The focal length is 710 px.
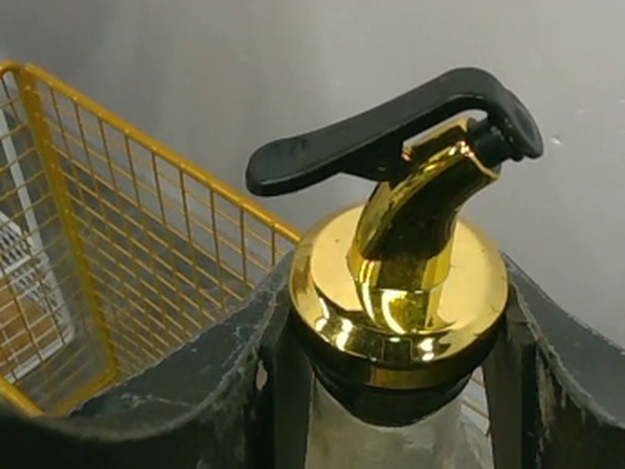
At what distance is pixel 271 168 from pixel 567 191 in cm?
24.9

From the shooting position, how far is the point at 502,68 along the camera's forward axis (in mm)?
300

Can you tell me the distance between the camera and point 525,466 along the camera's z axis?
91 millimetres

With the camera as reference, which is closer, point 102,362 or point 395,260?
point 395,260

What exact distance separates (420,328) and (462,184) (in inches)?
0.96

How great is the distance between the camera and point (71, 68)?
57.5 cm

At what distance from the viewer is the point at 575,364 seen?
86 millimetres

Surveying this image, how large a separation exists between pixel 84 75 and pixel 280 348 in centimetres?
51.3

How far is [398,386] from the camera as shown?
10.8 centimetres

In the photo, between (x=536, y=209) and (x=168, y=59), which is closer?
(x=536, y=209)

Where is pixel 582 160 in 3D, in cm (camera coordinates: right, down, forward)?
(11.8, -3.2, 29.8)

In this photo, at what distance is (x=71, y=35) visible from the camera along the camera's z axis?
1.789 feet

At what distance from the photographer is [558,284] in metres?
0.348

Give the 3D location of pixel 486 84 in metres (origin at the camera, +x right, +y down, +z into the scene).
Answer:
(0.022, -0.019, 0.089)

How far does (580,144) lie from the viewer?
0.294 m

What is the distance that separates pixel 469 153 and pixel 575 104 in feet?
0.715

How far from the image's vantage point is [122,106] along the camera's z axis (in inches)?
21.73

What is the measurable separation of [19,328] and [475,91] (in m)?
0.424

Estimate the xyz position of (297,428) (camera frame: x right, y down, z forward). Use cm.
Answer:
(-0.2, 3.0, 11.6)

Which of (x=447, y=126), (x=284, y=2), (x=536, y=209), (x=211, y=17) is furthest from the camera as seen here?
(x=211, y=17)

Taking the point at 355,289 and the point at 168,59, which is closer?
the point at 355,289

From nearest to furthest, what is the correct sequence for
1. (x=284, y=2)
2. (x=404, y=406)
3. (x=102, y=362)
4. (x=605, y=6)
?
(x=404, y=406)
(x=605, y=6)
(x=284, y=2)
(x=102, y=362)

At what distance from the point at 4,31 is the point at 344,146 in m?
0.604
